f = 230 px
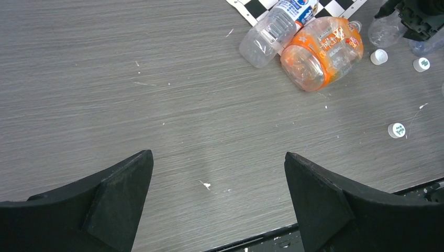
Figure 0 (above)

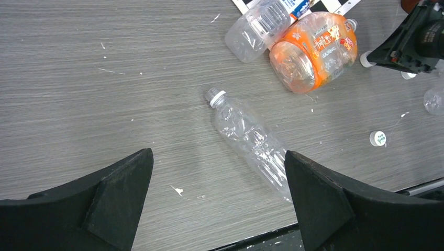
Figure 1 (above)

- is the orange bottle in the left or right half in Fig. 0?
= right
